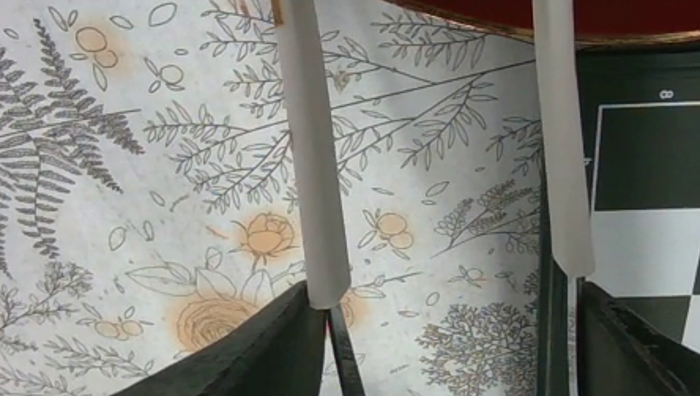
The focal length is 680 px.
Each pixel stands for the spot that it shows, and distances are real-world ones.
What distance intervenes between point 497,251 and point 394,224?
38 millimetres

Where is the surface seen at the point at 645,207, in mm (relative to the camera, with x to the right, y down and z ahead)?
(90, 3, 197)

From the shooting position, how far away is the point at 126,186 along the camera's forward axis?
0.245 meters

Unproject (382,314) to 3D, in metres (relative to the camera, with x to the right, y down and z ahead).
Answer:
(0.013, 0.045, 0.265)

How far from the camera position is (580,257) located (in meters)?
0.123

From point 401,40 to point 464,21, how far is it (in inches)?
1.47

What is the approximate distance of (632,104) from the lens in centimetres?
17.9

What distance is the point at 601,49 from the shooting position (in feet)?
0.569

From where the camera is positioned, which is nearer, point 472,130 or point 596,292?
point 596,292

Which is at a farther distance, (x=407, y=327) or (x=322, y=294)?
(x=407, y=327)

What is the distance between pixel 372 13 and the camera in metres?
0.197

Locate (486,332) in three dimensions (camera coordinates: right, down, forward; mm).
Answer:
(54, 53, 263)

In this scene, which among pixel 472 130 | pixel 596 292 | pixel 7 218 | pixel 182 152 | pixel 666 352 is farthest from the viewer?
pixel 7 218

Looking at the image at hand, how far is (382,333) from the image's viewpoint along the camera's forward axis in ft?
0.889

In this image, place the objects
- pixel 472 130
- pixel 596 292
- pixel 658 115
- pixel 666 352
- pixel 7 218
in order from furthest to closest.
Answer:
1. pixel 7 218
2. pixel 472 130
3. pixel 658 115
4. pixel 596 292
5. pixel 666 352

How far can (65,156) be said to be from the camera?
24.2 centimetres

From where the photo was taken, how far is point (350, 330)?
0.891ft

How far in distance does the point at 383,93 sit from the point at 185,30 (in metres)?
0.061

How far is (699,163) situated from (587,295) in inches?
3.37

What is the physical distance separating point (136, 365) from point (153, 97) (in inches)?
5.10

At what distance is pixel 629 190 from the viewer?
7.65 inches

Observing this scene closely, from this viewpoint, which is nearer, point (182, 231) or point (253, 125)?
point (253, 125)

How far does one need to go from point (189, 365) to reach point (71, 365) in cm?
22.8
